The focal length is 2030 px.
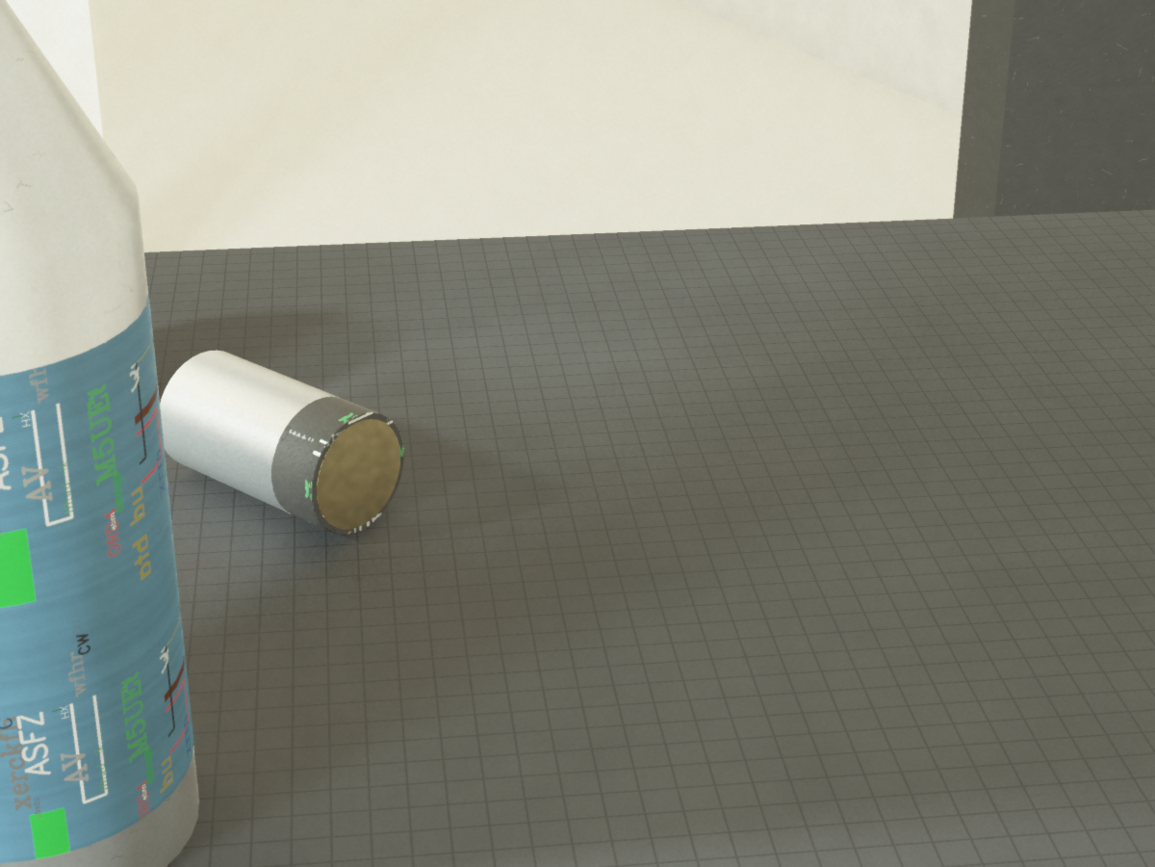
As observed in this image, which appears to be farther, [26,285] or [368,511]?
[368,511]

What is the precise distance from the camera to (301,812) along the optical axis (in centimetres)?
42.1

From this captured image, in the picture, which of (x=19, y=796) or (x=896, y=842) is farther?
(x=896, y=842)

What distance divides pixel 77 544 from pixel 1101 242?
458 mm

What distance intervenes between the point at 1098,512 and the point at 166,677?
0.263 metres

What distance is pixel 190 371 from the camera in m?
0.543

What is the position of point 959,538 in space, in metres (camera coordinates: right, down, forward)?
(0.099, 0.027, 0.525)

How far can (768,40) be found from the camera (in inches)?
150.61

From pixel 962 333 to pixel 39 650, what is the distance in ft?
1.187

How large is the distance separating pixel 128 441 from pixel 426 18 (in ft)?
12.137

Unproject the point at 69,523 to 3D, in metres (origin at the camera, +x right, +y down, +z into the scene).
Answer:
(-0.090, 0.016, 0.359)

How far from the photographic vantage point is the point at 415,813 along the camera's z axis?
0.420 m

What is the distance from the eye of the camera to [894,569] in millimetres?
511

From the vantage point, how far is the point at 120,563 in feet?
1.217

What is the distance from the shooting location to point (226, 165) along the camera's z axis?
317.6 centimetres

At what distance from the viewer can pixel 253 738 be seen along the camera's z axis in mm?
445

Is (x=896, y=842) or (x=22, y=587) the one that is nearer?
(x=22, y=587)
